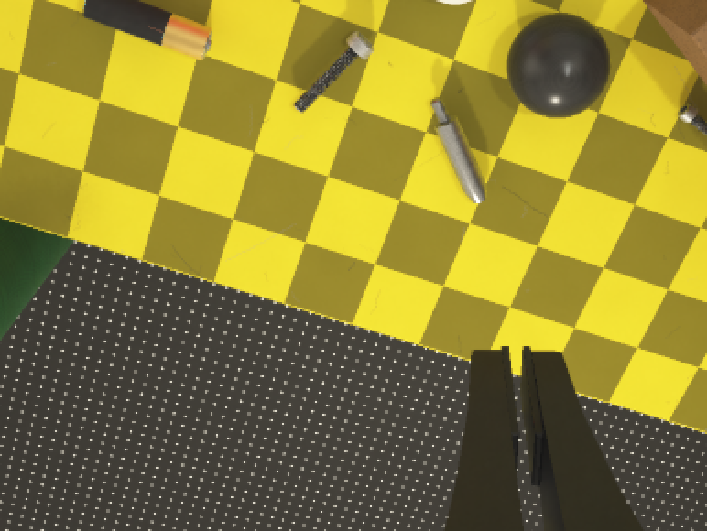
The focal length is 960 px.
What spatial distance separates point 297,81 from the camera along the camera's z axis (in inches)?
16.60

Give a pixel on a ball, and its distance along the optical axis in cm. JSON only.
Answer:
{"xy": [559, 65], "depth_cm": 37.2}

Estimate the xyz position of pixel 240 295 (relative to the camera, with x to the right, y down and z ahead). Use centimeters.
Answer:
(-14.5, 3.9, 126.5)

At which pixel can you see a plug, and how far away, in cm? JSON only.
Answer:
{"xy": [458, 152], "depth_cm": 42.1}

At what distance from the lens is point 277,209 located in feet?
1.47

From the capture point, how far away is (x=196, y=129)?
43.3cm

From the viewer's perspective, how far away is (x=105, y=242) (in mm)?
458

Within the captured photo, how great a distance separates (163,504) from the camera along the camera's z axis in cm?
141.4

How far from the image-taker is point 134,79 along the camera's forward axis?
42.4 cm

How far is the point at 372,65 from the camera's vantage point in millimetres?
417

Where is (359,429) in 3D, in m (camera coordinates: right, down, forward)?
(0.009, 0.229, 1.349)

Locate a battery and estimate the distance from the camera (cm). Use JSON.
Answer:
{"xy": [147, 22], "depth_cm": 40.0}

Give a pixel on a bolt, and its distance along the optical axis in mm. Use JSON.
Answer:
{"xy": [336, 68], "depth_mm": 411}

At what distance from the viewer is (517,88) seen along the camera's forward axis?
38.8 cm
